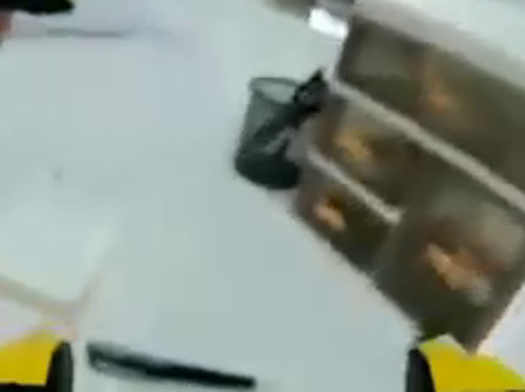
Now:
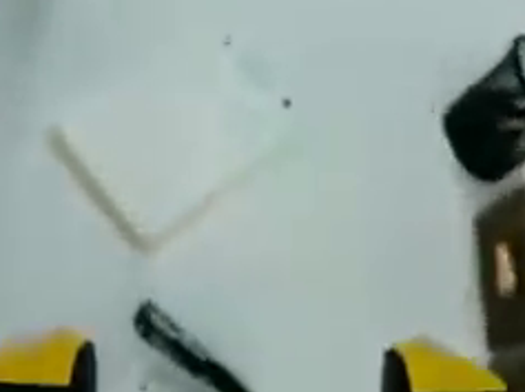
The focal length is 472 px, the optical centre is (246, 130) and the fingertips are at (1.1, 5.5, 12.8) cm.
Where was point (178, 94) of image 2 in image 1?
[42, 213]
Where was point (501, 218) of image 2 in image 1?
[308, 193]
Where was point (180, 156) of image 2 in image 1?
[64, 248]
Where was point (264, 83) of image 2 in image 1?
[95, 190]
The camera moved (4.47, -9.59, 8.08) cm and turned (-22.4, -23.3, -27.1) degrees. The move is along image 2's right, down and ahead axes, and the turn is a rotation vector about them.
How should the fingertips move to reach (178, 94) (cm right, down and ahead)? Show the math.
Same point in image 1: (42, 213)
Lens distortion: large, but it mostly cancels out here
With the camera's turn undone = (42, 213) rotated by (22.4, 23.3, 27.1) degrees = (266, -23)
Disparity in y = -23 - 94 = -117 px
Pixels from centre = -23 - 130 = -153 px
Depth = (focal length * move down - pixels from centre * move ahead) / disparity = (472 * (-9.59) - (-153) * 8.08) / (-117) = (-4526.48 - (-1236.24)) / (-117) = -3290.24 / (-117) = 28.1 cm
Right of the camera = (x - centre x) * depth / focal length = (178 - 246) * 28.1 / 472 = -4.0 cm
Down from the camera = (y - centre y) * depth / focal length = (94 - 130) * 28.1 / 472 = -2.1 cm
From the fingertips = (right, down, depth) - fingertips = (-4.0, -2.1, 28.1) - (1.1, 5.5, 12.8) = (-5.1, -7.6, 15.3) cm
Would closing now pinch that exact spot? no
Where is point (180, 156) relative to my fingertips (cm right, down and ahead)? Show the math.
Same point in image 1: (64, 248)
Lens distortion: large, but it mostly cancels out here
With the camera's turn undone = (64, 248) rotated by (22.4, 23.3, 27.1) degrees = (271, 17)
Disparity in y = 17 - 156 = -139 px
Pixels from centre = 17 - 130 = -113 px
Depth = (focal length * move down - pixels from centre * move ahead) / disparity = (472 * (-9.59) - (-113) * 8.08) / (-139) = (-4526.48 - (-913.04)) / (-139) = -3613.44 / (-139) = 26.0 cm
Right of the camera = (x - centre x) * depth / focal length = (180 - 246) * 26.0 / 472 = -3.6 cm
Down from the camera = (y - centre y) * depth / focal length = (156 - 130) * 26.0 / 472 = 1.4 cm
From the fingertips = (right, down, depth) - fingertips = (-3.6, 1.4, 26.0) - (1.1, 5.5, 12.8) = (-4.7, -4.1, 13.2) cm
Would closing now pinch that exact spot? no
